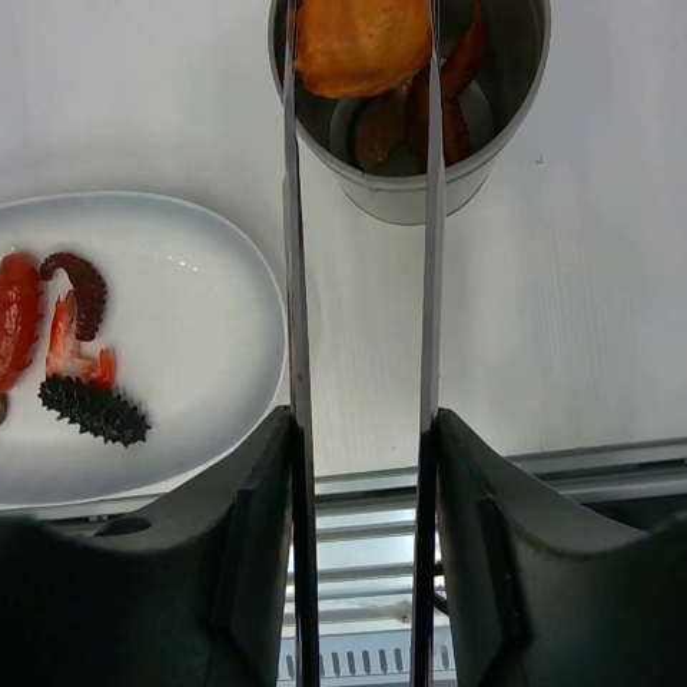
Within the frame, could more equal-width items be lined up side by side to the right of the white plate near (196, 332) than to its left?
yes
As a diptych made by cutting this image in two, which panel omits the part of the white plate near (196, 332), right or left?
right
